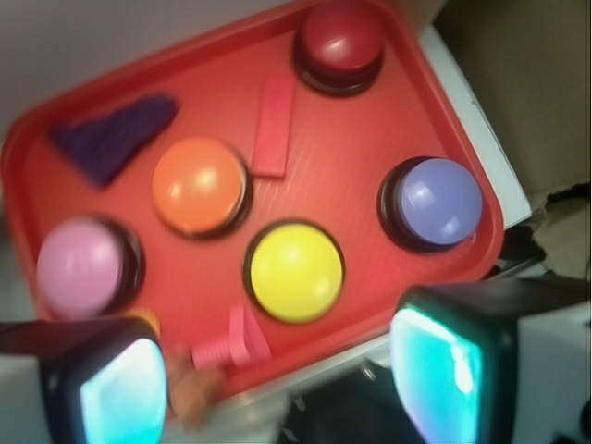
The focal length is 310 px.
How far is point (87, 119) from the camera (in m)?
0.281
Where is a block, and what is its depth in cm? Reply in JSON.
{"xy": [274, 124], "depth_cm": 27.3}
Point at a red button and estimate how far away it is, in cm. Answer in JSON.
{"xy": [339, 42], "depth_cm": 25.4}
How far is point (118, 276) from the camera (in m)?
0.241
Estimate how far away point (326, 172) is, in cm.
27.7
